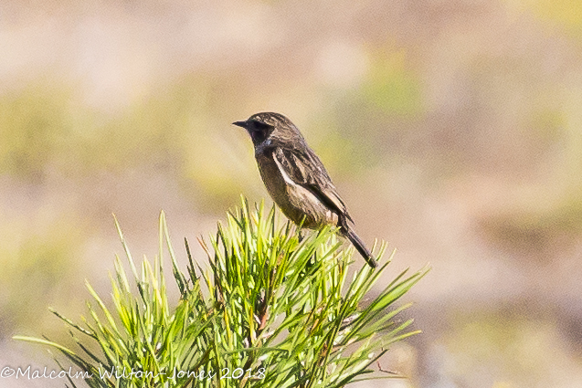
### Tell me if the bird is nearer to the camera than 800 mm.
Yes.

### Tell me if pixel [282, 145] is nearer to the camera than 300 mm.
No.

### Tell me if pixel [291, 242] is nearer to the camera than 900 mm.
Yes.

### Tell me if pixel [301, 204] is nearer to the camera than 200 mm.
No.

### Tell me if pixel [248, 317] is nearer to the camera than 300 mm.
No.

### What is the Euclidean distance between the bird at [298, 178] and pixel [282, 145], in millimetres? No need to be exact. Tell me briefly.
The bird at [298, 178] and pixel [282, 145] sit about 24 mm from each other.

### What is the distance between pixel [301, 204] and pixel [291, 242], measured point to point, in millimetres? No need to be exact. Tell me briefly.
The distance separating pixel [301, 204] and pixel [291, 242] is roughly 148 mm.

